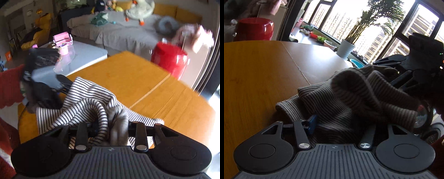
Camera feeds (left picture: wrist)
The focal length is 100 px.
Of the grey sofa located at (116, 33) and the surface at (127, 77), which one is farther from the camera?
The grey sofa located at (116, 33)

In this picture, how far from the camera is the red stool located at (170, 59)? Report lengths in cm. No need to be exact.
51 cm

Give the depth of the surface at (46, 71) relative to the camera. Report lengths in cm. No need to be exact.
19 cm

how far the red stool located at (170, 59) from the surface at (58, 64)
Report lengths in cm. No need to be exact.
80 cm

Quick check: how far is the grey sofa located at (116, 33) from the surface at (180, 25)? Report lengths in cm. No need to be exact.
89 cm

what is distance of the surface at (140, 31) to the camera
Report lengths in cm. No need to be exact.
115 cm

How far away does the surface at (126, 35) sit from the point where this was shot? Report lengths in cm. No need to be exact.
108 cm

Distance of the surface at (153, 156) from camera < 2 cm? (yes/no)
No

